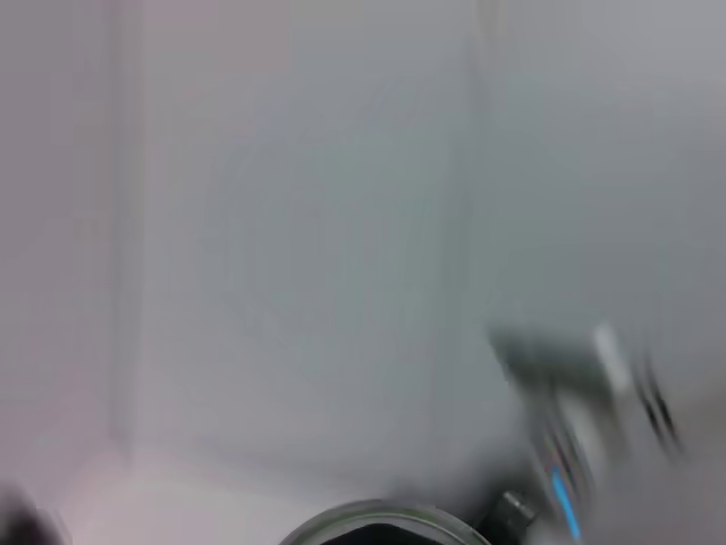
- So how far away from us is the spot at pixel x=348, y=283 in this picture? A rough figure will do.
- The camera is 84 centimetres from the spot at pixel x=348, y=283.
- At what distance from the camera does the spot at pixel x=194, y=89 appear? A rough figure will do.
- It's roughly 81 centimetres from the lens.
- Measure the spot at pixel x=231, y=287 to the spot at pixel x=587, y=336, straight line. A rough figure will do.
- My estimate is 43 centimetres.
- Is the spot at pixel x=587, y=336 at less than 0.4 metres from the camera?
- nope
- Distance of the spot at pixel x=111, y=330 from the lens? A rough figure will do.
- Approximately 76 centimetres.
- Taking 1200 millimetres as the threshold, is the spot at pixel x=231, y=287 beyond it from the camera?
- nope
